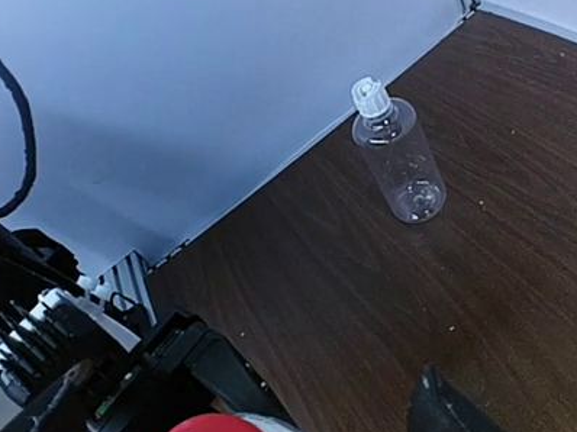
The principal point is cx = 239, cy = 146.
- Find the displacement vector from the gripper fingertips to the bottle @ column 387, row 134, in centimetres, with components along the camera axes, x right, y up, z backward.
= [14.1, 6.6, -36.8]
